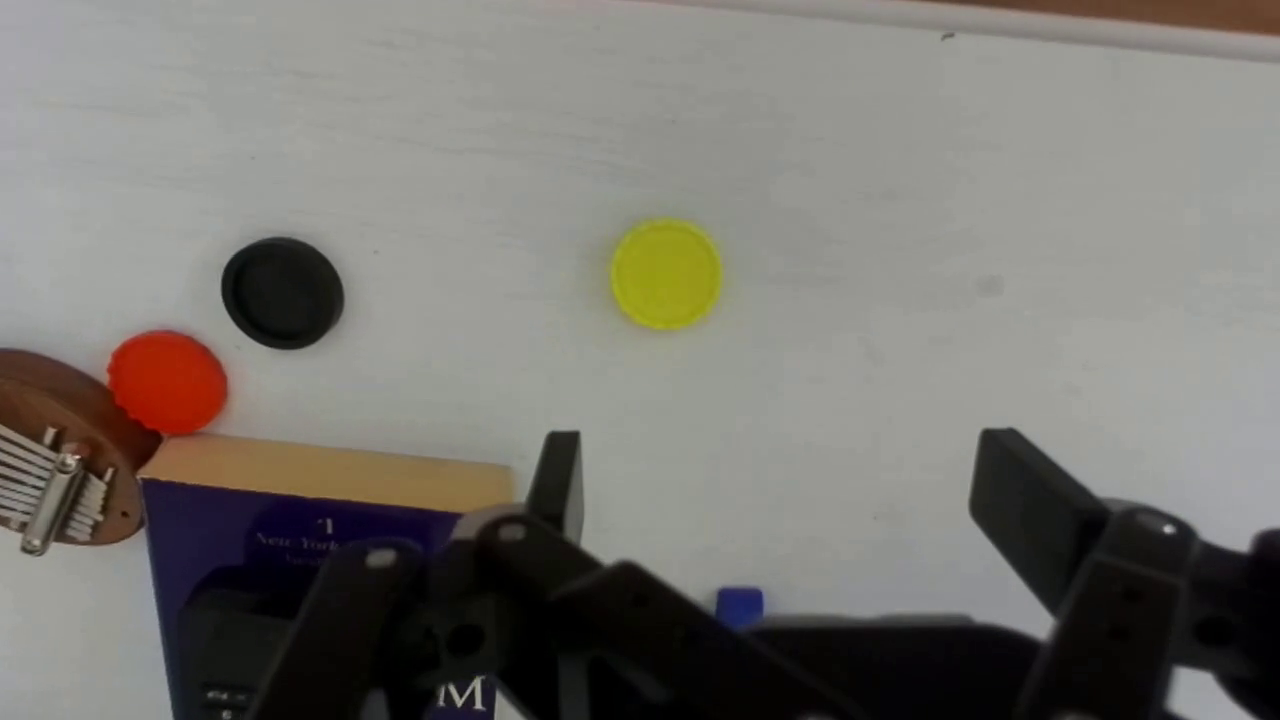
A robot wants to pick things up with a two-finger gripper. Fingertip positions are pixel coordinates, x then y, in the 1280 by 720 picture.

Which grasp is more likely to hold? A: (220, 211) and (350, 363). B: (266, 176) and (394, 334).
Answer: A

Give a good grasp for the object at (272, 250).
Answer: [[222, 210], [343, 367]]

